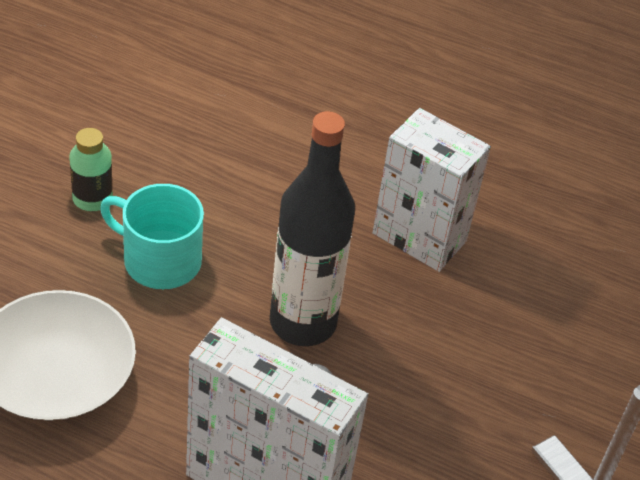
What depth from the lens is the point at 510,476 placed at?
54.07 inches

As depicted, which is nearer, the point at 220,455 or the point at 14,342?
the point at 220,455

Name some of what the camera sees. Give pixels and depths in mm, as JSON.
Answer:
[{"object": "bowl", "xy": [62, 354], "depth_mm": 1420}, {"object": "box", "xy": [429, 188], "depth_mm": 1474}]

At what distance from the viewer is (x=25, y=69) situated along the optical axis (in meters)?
1.717

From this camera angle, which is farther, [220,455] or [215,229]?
[215,229]

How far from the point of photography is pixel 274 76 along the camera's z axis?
1751 millimetres

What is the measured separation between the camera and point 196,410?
1.246m

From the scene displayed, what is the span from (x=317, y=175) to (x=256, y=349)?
0.194 m

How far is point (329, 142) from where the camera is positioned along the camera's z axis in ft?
4.138

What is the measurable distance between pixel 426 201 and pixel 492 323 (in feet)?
0.518

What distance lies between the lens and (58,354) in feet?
4.657

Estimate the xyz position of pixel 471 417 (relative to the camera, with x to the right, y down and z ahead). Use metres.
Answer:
(0.161, 0.189, 1.418)

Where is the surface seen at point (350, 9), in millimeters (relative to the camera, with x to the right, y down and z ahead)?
(43, -321, 1859)

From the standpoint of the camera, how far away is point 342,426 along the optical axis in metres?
1.155

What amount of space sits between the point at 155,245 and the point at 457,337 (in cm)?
35.0

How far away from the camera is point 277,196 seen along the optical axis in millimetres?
1608

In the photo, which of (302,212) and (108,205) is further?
(108,205)

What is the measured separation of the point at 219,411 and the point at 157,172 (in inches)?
18.50
